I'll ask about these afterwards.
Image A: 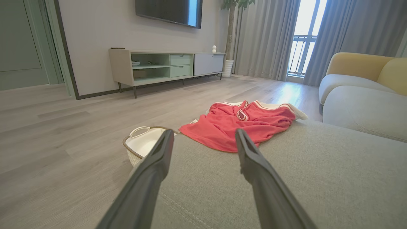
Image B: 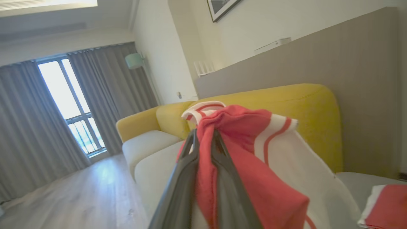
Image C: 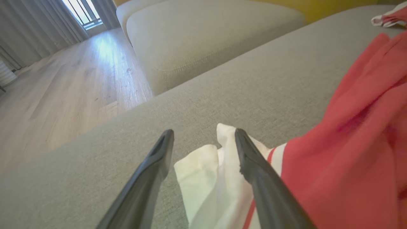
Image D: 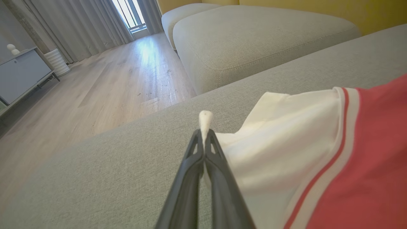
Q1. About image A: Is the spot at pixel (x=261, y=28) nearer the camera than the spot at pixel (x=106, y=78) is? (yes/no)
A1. no

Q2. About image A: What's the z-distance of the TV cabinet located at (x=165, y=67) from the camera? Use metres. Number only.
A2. 1.96

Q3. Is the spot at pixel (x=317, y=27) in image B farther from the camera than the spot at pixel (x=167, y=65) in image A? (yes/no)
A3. no

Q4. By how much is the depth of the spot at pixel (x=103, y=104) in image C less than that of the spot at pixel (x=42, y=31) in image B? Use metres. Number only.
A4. 1.27

